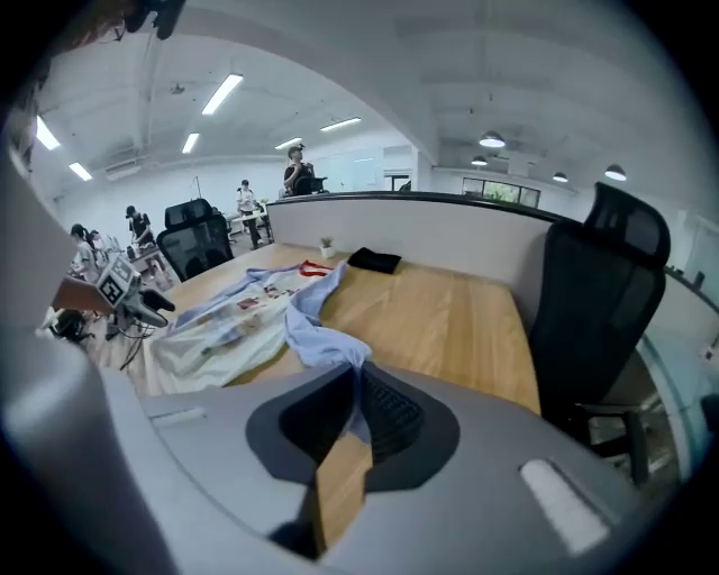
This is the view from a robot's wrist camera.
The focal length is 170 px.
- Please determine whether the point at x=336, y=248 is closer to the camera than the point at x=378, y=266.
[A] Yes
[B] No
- [B] No
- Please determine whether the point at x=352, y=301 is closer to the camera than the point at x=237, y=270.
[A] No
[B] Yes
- [B] Yes
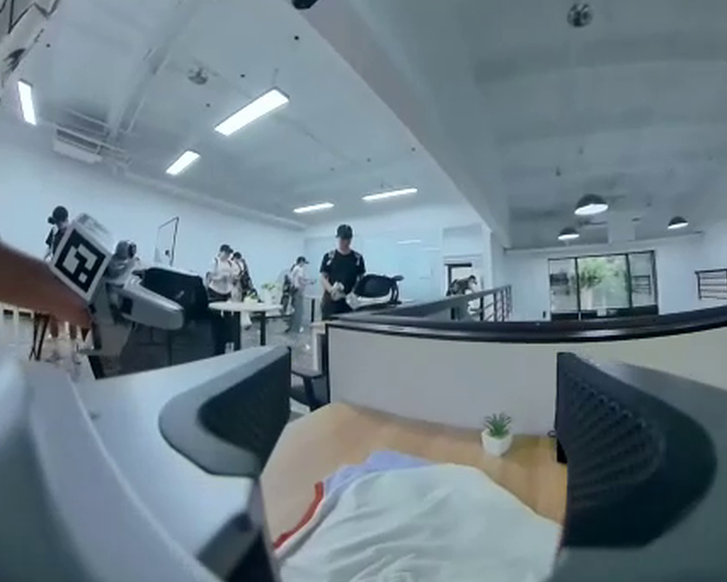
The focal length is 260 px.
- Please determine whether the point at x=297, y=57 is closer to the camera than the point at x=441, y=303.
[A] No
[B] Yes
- [A] No
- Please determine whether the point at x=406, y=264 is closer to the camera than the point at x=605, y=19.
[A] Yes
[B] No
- [B] No
